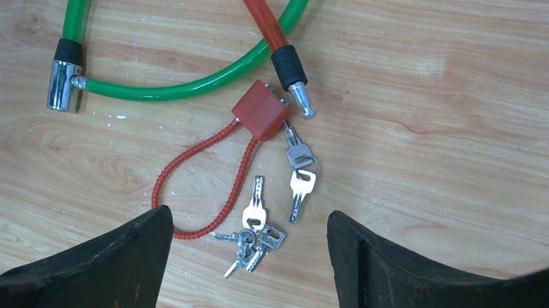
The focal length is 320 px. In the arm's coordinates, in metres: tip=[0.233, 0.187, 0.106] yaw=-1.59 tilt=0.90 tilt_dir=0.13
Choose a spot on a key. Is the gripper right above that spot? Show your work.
Key: pixel (304, 178)
Going straight down, the gripper lands at: (278, 199)
Offset right in the picture ~ 0.020 m
Offset up in the picture ~ 0.015 m
Picture right, in the arm's axes = (cos(yaw), sin(yaw)) = (cos(-1.59), sin(-1.59)) = (-0.019, -1.000)
Picture up, in the arm's axes = (-sin(yaw), cos(yaw)) = (1.000, -0.019)
Move = offset right * picture right + offset up * picture up = 0.020 * (-0.019, -1.000) + 0.015 * (1.000, -0.019) = (0.015, -0.020) m
Target = tip + move = (0.233, 0.187) + (0.015, -0.020) = (0.248, 0.167) m
Distance to move = sqrt(0.015**2 + (-0.020)**2) = 0.025 m
Lined up (within 0.02 m)? 0.025 >= 0.02, so no
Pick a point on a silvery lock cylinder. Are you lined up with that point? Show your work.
Silvery lock cylinder: pixel (63, 96)
Going straight down, the gripper lands at: (278, 199)
Offset right in the picture ~ -0.175 m
Offset up in the picture ~ 0.085 m
Picture right, in the arm's axes = (cos(yaw), sin(yaw)) = (cos(-1.59), sin(-1.59)) = (-0.019, -1.000)
Picture up, in the arm's axes = (-sin(yaw), cos(yaw)) = (1.000, -0.019)
Move = offset right * picture right + offset up * picture up = -0.175 * (-0.019, -1.000) + 0.085 * (1.000, -0.019) = (0.088, 0.173) m
Target = tip + move = (0.233, 0.187) + (0.088, 0.173) = (0.321, 0.360) m
Distance to move = sqrt(0.088**2 + 0.173**2) = 0.194 m
Lined up (within 0.02 m)? 0.194 >= 0.02, so no
